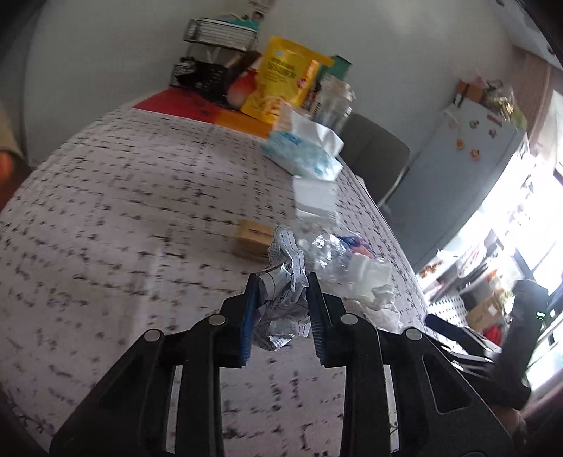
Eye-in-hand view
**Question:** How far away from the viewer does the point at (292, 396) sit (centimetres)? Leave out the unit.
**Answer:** 13.5

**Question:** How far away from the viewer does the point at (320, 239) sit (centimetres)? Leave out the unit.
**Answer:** 24.9

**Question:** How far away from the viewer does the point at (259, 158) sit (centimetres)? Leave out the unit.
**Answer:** 40.8

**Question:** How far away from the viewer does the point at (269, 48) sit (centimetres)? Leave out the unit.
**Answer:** 48.2

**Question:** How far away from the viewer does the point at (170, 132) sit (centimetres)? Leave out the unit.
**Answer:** 34.9

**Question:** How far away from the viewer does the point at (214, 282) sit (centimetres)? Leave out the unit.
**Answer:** 18.7

